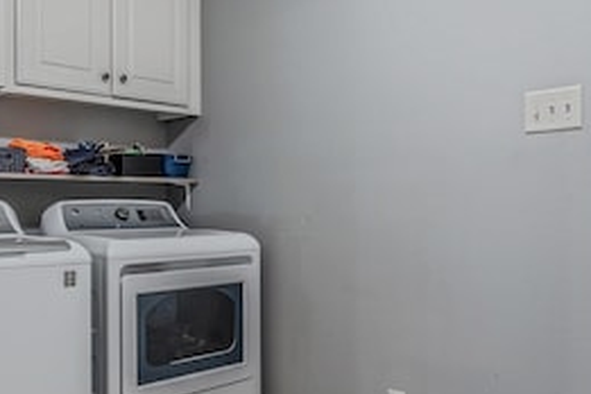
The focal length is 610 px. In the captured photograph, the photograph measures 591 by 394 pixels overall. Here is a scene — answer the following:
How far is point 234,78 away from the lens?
279 centimetres

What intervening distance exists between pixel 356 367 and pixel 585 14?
55.7 inches

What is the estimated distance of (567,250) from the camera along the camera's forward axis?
1665 mm

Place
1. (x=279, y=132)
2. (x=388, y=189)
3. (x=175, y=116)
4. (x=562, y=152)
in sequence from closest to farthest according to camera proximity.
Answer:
1. (x=562, y=152)
2. (x=388, y=189)
3. (x=279, y=132)
4. (x=175, y=116)

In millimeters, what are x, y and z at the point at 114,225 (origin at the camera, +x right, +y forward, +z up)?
(-743, 2538, -120)

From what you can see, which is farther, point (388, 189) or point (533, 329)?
point (388, 189)

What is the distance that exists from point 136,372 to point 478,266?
1.21m

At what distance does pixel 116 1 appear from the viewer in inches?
105

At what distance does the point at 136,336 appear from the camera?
212cm

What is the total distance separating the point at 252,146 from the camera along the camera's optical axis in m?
2.71

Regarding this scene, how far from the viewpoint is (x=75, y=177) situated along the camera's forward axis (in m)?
2.61

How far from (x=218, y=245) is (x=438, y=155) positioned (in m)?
0.92

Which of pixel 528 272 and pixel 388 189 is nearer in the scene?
pixel 528 272

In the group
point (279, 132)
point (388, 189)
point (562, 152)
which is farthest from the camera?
point (279, 132)

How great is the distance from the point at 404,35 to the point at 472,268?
830 mm

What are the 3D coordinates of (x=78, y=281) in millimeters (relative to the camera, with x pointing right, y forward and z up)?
(-684, 1947, -271)

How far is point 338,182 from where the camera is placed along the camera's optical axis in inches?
91.6

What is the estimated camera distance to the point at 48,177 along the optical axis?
2.55 metres

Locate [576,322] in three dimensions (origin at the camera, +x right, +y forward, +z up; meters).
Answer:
(0.78, 1.64, -0.35)

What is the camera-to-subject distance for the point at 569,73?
1.66 metres

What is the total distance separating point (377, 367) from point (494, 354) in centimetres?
49

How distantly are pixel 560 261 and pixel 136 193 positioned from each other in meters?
2.08

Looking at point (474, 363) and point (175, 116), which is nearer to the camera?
point (474, 363)
